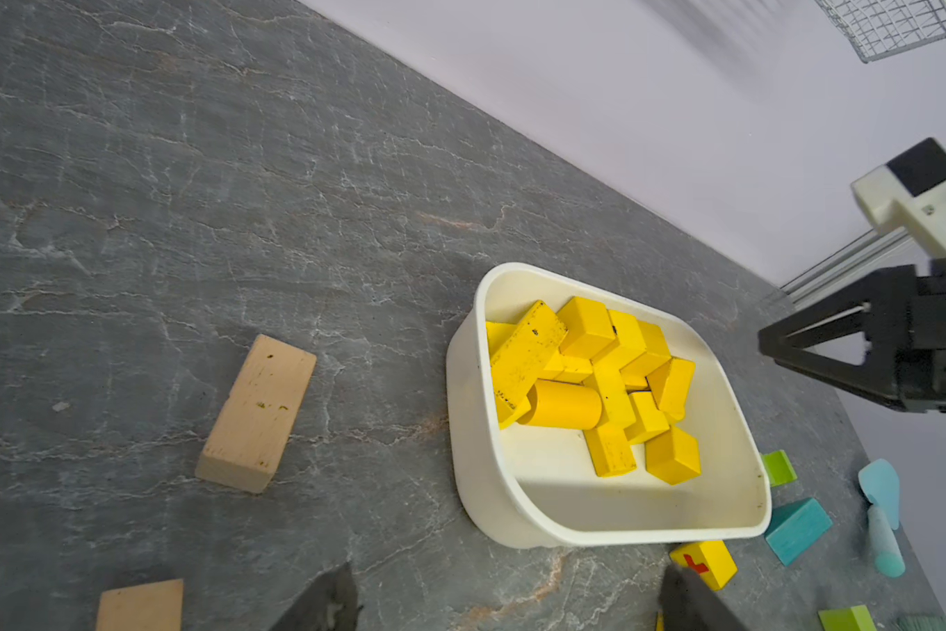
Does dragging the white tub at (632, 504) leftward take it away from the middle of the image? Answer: no
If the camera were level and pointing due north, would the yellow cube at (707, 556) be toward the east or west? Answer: east
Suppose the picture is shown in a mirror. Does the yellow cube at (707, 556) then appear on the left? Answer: yes
